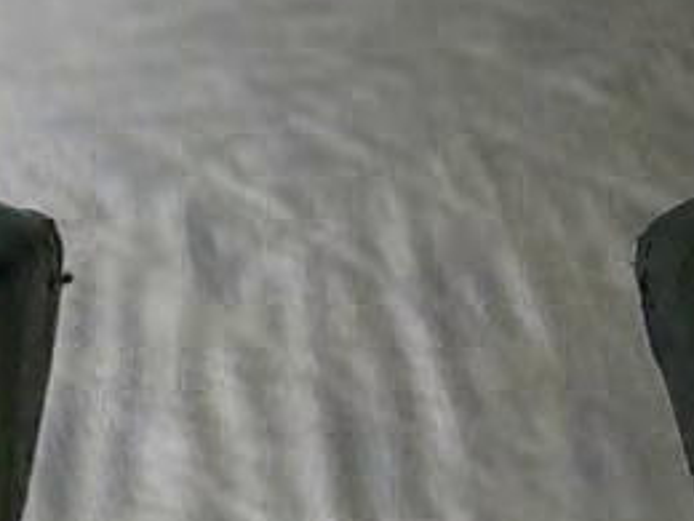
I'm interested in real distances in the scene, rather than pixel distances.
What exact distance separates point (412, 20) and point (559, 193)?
0.242m

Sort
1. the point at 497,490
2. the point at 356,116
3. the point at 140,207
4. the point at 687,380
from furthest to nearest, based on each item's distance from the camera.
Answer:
1. the point at 356,116
2. the point at 140,207
3. the point at 497,490
4. the point at 687,380

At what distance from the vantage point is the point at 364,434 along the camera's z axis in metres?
0.594

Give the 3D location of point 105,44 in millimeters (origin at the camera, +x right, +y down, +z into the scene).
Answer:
(-196, -175, 855)

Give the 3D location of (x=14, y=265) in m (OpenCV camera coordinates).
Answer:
(-0.027, 0.000, 0.087)

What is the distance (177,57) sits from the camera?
0.850m

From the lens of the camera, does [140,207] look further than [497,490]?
Yes

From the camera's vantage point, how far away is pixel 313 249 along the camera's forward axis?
2.287 ft

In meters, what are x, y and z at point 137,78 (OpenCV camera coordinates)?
(-0.163, -0.141, 0.824)

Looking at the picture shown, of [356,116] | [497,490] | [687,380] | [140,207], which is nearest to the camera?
[687,380]

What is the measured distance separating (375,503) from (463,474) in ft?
0.167

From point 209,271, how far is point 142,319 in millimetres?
56

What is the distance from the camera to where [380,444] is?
1.937 ft

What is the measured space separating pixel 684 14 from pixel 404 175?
362 mm

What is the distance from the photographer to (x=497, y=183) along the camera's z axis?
0.766m

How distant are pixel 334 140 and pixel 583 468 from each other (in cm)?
30.6

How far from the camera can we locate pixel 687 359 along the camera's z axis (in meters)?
0.101

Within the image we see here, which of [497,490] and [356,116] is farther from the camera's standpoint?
[356,116]

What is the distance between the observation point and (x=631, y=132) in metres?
0.827

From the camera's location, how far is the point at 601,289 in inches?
27.36

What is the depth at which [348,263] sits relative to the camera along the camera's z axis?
2.269ft

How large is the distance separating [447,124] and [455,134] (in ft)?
0.042
